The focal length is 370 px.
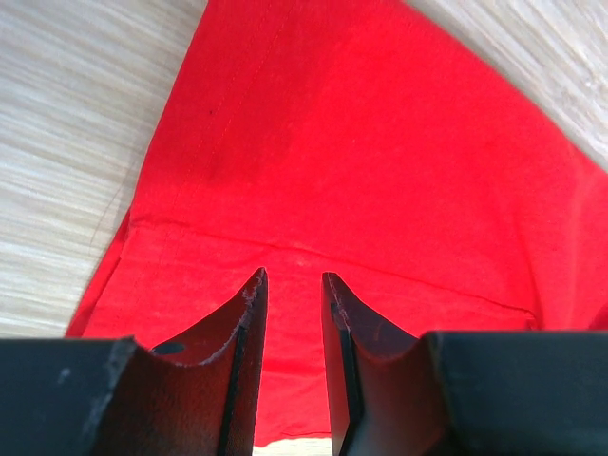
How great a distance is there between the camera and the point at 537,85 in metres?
0.17

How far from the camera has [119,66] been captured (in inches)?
5.11

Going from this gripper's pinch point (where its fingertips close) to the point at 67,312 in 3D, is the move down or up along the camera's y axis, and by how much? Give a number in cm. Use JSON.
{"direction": "down", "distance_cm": 2.6}

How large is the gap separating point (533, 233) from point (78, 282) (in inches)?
10.44

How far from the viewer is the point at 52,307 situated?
0.19 m

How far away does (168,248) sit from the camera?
18.0 centimetres

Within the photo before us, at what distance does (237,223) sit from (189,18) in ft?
0.29

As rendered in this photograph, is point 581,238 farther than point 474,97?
Yes

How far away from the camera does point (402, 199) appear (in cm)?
19.4

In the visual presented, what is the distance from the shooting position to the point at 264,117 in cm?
15.1

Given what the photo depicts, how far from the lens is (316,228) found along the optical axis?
0.637 ft

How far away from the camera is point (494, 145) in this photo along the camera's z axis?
0.602 feet

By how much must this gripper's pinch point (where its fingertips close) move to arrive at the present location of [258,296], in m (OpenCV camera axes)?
(-0.011, 0.002, -0.034)

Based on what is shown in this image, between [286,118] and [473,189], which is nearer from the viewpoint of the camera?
[286,118]

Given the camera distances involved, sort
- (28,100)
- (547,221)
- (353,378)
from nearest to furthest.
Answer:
1. (353,378)
2. (28,100)
3. (547,221)

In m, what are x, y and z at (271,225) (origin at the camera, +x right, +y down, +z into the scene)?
(-0.017, -0.002, 0.186)

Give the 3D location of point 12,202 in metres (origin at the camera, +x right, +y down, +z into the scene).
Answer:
(-0.121, -0.011, 0.153)

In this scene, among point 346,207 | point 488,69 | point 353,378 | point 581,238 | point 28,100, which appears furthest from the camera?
point 581,238

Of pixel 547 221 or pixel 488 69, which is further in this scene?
pixel 547 221

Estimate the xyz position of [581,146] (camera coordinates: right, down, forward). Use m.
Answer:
(0.150, -0.045, 0.200)

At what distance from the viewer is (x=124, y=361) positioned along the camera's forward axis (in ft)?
0.11

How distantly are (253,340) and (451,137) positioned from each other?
137 mm

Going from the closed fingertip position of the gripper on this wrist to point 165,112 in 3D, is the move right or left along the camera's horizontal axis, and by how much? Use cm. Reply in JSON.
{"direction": "left", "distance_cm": 5.0}

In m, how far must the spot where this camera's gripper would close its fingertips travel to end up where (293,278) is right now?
0.07

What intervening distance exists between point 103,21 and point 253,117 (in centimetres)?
5.9

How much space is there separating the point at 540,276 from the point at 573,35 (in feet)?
0.56
